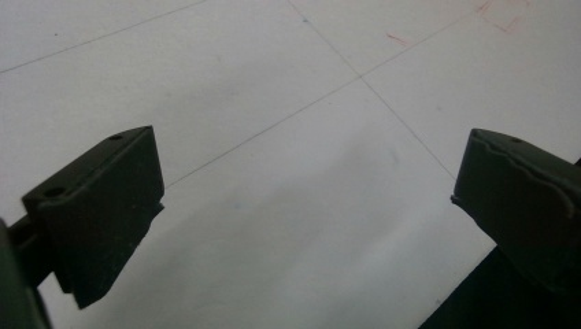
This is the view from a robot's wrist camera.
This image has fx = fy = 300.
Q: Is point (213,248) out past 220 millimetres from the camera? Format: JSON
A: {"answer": false}
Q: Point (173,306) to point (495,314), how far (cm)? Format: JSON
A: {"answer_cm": 13}
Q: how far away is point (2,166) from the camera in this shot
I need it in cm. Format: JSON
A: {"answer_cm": 12}
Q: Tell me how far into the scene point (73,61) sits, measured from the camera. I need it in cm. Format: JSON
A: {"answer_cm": 15}
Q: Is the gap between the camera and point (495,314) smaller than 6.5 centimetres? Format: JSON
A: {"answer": false}
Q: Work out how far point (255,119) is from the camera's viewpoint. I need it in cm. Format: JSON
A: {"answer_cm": 15}
